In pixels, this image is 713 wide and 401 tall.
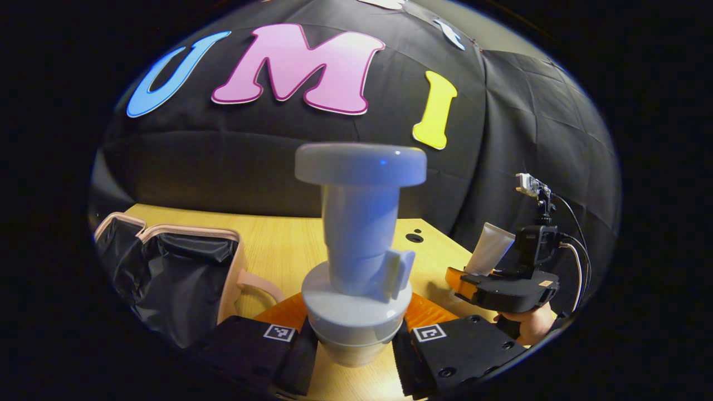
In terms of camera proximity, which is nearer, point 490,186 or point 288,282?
point 288,282

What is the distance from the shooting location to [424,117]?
454mm

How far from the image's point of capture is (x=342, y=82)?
0.325 m

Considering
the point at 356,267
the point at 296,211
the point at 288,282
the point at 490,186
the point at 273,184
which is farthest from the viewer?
the point at 490,186

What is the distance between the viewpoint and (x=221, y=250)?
0.223 m

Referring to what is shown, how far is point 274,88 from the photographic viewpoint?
27.2 centimetres

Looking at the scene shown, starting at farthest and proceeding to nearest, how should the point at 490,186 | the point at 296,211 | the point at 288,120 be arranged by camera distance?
the point at 490,186 > the point at 296,211 > the point at 288,120

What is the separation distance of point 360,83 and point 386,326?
1.575 feet

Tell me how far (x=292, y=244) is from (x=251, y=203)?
0.172m

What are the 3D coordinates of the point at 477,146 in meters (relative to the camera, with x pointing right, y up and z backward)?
(0.500, 0.280, -0.619)

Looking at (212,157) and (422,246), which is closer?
(212,157)

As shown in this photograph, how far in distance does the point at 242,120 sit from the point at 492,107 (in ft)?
3.098

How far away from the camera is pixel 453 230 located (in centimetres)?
76.8

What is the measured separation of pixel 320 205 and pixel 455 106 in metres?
0.600

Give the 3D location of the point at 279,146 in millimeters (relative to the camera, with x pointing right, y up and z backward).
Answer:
(-182, 146, -357)

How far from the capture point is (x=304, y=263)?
1.067 feet

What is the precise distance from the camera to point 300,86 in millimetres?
294

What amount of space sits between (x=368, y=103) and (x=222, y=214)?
0.509 m

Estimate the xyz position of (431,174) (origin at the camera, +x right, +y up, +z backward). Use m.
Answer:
(0.240, 0.115, -0.567)

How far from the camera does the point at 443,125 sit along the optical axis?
0.494m

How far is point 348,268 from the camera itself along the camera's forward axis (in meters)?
0.065

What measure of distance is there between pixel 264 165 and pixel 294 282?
296 millimetres

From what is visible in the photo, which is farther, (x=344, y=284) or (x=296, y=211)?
(x=296, y=211)
